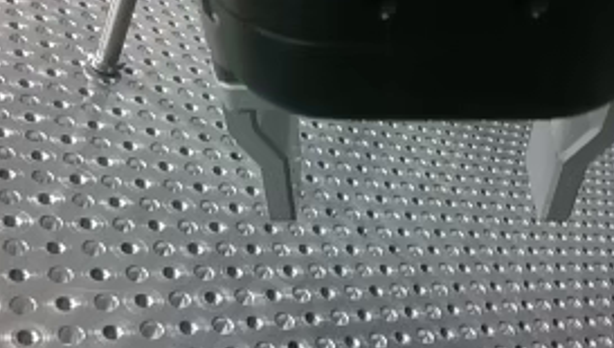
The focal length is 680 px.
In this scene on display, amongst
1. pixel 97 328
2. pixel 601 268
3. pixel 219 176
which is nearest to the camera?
pixel 97 328

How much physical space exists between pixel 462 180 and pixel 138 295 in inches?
10.18

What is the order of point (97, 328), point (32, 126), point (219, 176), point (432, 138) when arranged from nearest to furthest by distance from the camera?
1. point (97, 328)
2. point (32, 126)
3. point (219, 176)
4. point (432, 138)

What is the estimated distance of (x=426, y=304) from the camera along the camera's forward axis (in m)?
0.340

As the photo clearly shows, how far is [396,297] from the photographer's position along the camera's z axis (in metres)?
0.334

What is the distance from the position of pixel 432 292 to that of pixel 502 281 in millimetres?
59

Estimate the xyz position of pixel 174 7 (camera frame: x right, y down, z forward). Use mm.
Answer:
(-93, -118, 494)

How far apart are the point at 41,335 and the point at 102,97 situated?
16.0cm

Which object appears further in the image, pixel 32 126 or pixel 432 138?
pixel 432 138

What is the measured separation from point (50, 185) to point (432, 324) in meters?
0.185

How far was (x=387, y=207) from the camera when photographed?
397mm

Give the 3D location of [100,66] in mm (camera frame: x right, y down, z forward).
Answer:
(-112, -59, 386)

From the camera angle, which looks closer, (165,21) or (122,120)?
(122,120)

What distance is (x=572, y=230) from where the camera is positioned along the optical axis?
0.471m

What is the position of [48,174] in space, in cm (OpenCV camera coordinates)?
(-11.1, 0.0, 30.8)

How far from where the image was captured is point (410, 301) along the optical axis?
33.6cm

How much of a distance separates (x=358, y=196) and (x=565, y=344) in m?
0.140

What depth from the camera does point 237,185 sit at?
1.169ft

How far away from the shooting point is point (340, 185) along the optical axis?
1.300 feet

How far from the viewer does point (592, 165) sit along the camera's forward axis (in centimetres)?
58.9

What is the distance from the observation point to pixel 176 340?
0.864 feet

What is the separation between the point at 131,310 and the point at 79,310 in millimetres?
18

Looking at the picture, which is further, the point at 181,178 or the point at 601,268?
the point at 601,268
